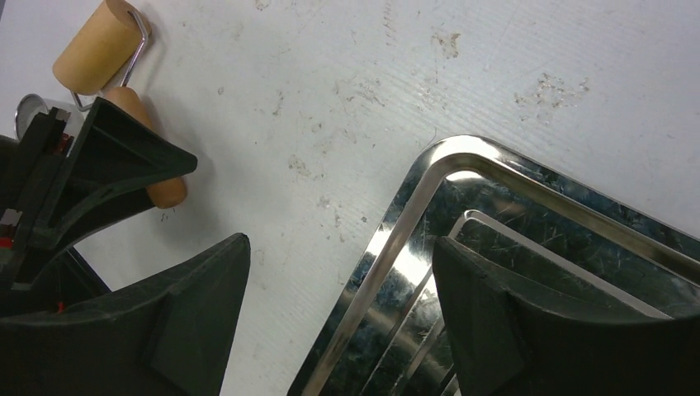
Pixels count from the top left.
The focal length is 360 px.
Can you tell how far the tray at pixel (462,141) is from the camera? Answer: 221 mm.
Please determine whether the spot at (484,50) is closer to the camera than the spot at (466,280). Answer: Nope.
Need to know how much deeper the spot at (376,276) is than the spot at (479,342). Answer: 148 mm.
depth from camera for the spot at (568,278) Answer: 202 mm.
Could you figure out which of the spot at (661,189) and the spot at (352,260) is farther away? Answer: The spot at (352,260).
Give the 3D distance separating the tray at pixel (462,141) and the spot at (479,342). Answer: 148 mm.
